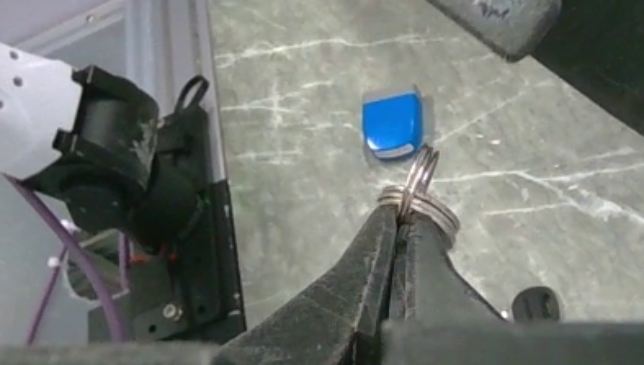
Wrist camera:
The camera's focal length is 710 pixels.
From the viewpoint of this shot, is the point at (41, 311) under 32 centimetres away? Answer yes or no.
no
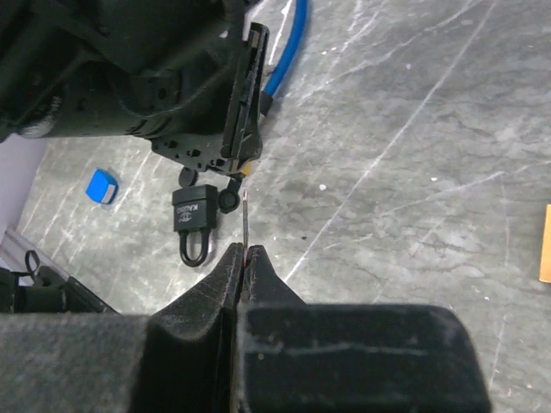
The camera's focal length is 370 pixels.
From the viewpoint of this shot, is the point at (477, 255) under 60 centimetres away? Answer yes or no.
yes
